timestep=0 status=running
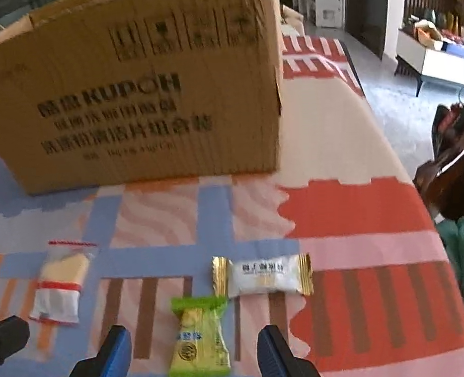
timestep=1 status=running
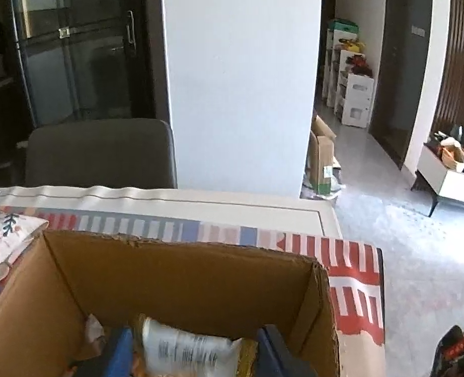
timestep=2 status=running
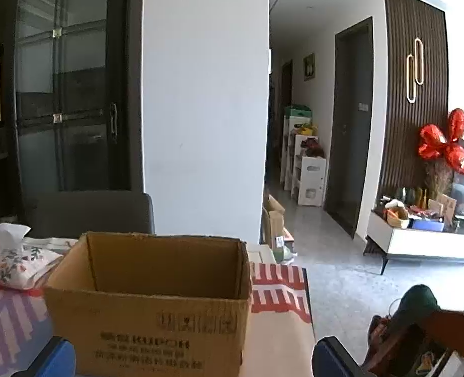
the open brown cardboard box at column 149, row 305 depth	28.0 cm
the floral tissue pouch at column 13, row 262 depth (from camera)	48.9 cm
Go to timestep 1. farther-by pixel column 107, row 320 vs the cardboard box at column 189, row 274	5.5 cm
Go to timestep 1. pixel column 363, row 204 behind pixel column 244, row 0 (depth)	88.5 cm
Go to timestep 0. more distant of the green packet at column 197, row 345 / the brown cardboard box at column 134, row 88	The brown cardboard box
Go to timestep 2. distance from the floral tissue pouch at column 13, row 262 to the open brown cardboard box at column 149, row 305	40.7 cm
